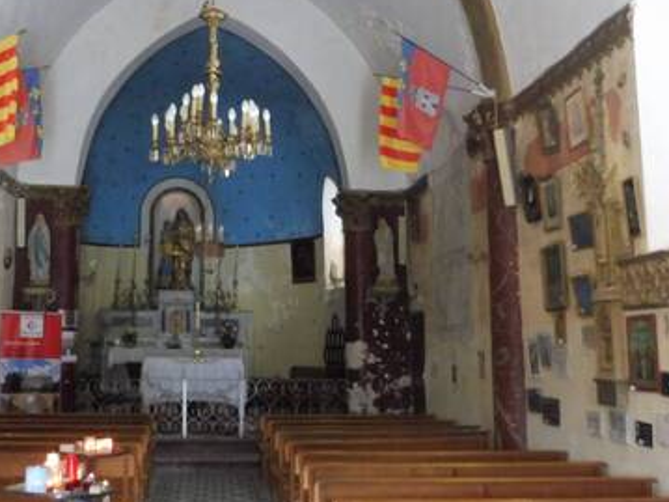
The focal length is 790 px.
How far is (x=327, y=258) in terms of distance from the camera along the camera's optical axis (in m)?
16.9

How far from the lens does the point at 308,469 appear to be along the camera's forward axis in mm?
6068

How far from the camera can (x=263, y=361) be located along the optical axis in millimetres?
17209

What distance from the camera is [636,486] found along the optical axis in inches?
241

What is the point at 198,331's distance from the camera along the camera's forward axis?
616 inches

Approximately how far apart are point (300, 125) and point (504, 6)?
859 cm

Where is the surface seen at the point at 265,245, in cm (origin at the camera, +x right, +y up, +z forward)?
(-157, 13, 1775)

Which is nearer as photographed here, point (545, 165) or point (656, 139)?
point (656, 139)

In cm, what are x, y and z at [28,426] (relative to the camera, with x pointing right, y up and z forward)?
(-355, -205, 887)

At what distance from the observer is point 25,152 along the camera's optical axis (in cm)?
939

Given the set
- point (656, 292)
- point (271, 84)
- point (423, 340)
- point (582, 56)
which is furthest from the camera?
point (271, 84)

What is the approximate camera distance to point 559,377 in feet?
26.3

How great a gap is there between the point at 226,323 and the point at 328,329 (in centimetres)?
213

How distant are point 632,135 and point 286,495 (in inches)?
184

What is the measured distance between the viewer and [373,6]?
12.5 meters

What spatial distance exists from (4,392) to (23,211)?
10.2ft

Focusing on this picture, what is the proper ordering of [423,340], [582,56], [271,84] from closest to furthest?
1. [582,56]
2. [423,340]
3. [271,84]

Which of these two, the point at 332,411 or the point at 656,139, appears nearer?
the point at 656,139

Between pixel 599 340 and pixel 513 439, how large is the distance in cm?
210

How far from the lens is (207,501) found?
9147 millimetres

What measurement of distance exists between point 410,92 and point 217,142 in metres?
2.24

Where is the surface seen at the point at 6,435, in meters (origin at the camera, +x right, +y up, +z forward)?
(-3.29, -1.86, 7.62)

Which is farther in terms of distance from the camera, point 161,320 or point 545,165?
point 161,320
